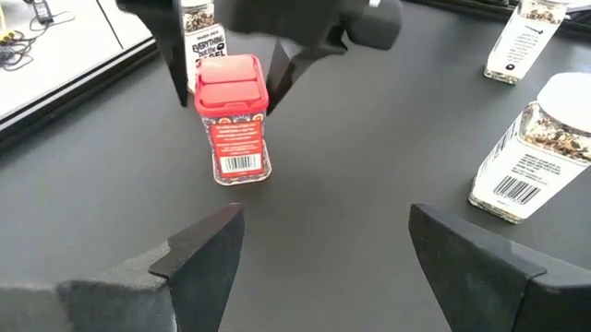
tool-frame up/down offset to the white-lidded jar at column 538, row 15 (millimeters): 102 up
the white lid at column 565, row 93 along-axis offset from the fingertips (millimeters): 86
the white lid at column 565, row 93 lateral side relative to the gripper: right
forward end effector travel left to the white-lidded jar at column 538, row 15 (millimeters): 255
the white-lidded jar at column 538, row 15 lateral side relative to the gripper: right
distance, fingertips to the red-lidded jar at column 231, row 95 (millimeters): 119
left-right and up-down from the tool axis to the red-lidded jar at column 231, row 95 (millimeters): 53 left and 34 up
